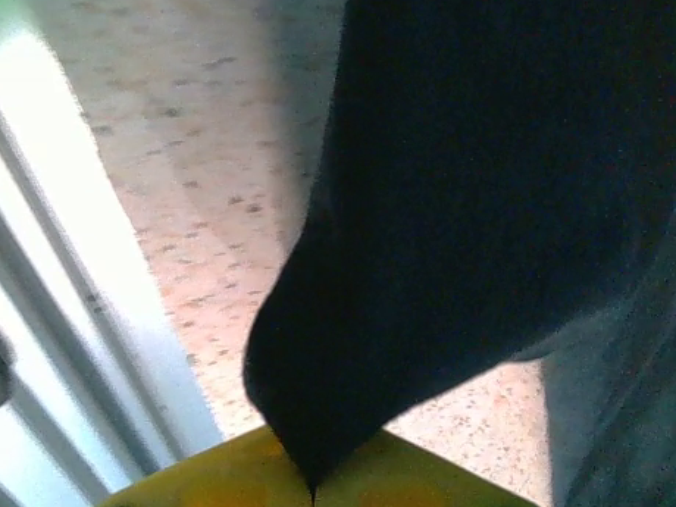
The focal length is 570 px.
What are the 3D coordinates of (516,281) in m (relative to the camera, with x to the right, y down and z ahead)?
(0.059, 0.009, 0.194)

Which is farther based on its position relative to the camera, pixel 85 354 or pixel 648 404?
pixel 648 404

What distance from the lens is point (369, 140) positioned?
142mm

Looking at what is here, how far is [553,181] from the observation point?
7.60 inches

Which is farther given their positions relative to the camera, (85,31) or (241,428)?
(241,428)

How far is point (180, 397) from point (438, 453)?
0.506 ft

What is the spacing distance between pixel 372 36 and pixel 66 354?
0.131m

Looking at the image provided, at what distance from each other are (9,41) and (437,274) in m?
0.124

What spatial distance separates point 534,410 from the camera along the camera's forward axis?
31.0cm

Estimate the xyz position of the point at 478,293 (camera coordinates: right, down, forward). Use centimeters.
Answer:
(4.4, 1.2, 18.3)

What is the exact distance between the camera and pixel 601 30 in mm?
175

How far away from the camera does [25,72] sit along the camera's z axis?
0.124m

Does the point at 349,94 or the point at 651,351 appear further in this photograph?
the point at 651,351

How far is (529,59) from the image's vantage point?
17.0cm

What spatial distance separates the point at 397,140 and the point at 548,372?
0.190 m

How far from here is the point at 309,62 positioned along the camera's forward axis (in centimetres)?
14.7

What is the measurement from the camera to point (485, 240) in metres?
0.183

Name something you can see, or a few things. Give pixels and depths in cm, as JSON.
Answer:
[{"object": "rail", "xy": [41, 178], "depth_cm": 14.0}]
